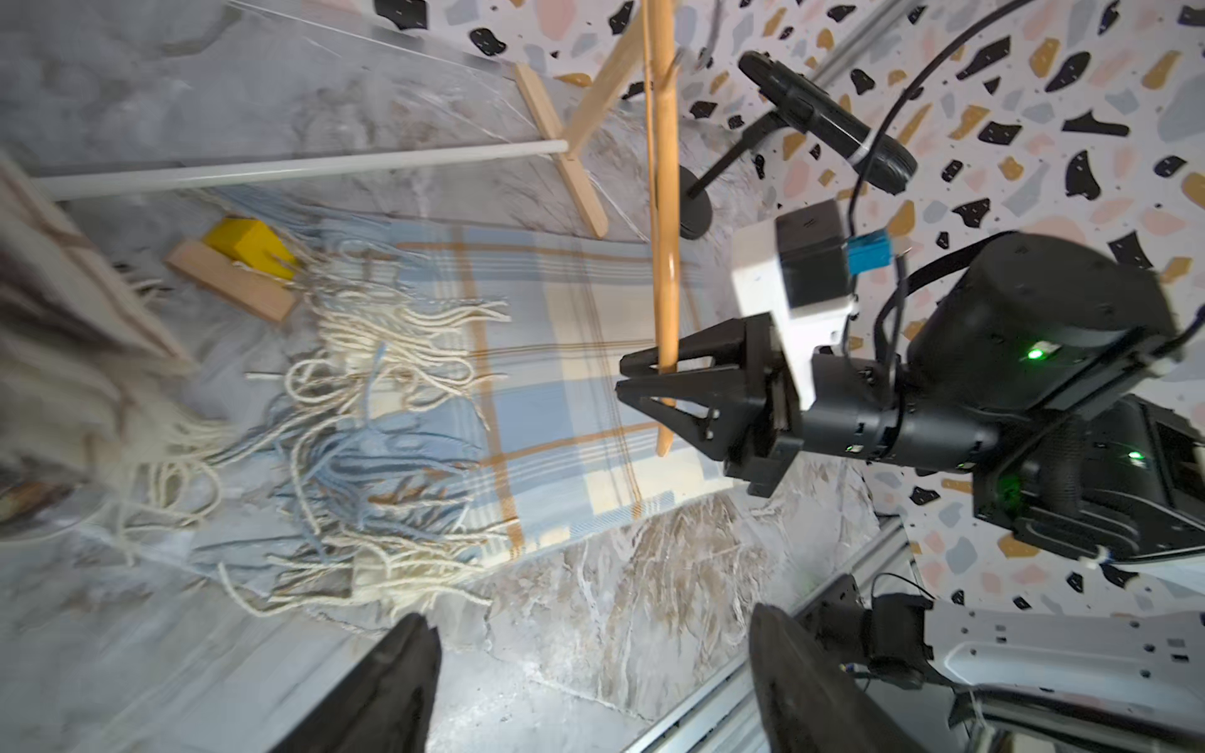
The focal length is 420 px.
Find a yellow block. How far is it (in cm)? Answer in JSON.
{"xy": [248, 245], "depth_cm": 30.9}
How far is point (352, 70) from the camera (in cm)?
41.4
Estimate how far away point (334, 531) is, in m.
0.313
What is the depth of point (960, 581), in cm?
70.0
